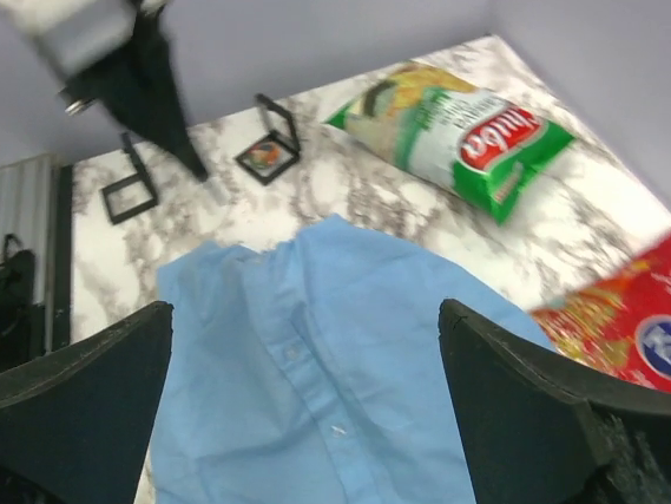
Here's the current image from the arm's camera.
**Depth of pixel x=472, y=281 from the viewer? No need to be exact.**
around 421 millimetres

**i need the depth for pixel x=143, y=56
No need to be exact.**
around 247 millimetres

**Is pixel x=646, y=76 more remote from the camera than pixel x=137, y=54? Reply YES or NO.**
YES

